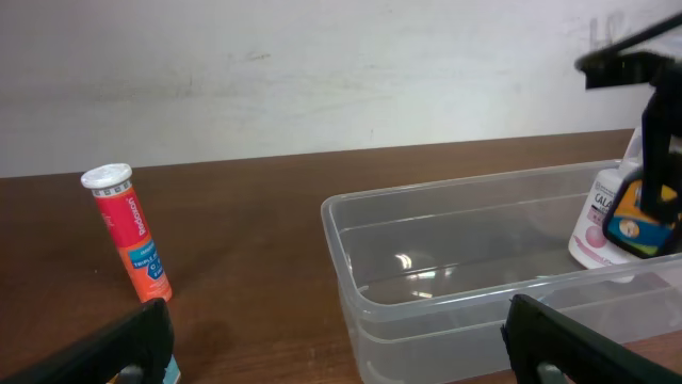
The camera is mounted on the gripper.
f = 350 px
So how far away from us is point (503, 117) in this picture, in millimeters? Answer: About 655mm.
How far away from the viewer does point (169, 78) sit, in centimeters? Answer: About 54.9cm.
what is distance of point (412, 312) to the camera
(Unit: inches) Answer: About 7.7in.
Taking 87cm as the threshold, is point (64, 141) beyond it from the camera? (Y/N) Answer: N.
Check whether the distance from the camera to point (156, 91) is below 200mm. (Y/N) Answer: N.
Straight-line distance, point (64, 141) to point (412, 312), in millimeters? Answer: About 650mm.
